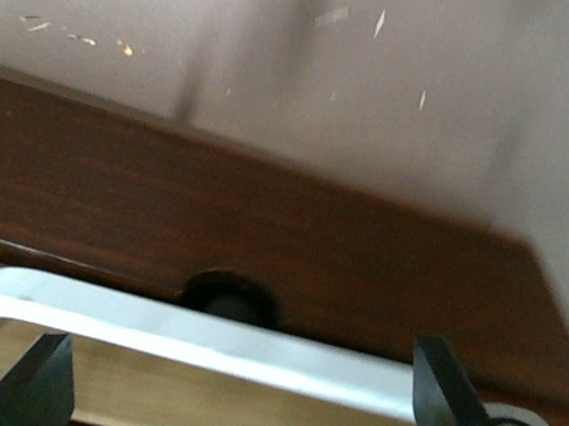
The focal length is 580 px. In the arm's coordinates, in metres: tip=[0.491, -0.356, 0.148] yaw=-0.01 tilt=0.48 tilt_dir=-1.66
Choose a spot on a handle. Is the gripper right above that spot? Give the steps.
Handle: pixel (246, 344)
Going straight down, the gripper lands at: (245, 340)
Error right in the picture ≈ 0.000 m
Error up in the picture ≈ -0.004 m
Picture right, in the arm's axes = (cos(yaw), sin(yaw)) = (cos(-0.01), sin(-0.01)) = (1.000, -0.010)
Picture up, in the arm's axes = (-sin(yaw), cos(yaw)) = (0.010, 1.000)
Move = error right × picture right + error up × picture up = 0.000 × (1.000, -0.010) + (-0.004) × (0.010, 1.000) = (0.000, -0.004) m
Goal = tip + move = (0.491, -0.356) + (0.000, -0.004) = (0.491, -0.360) m
Distance to move = √(0.000² + (-0.004)²) = 0.004 m
Lined up (within 0.02 m)? 0.004 < 0.02, so yes
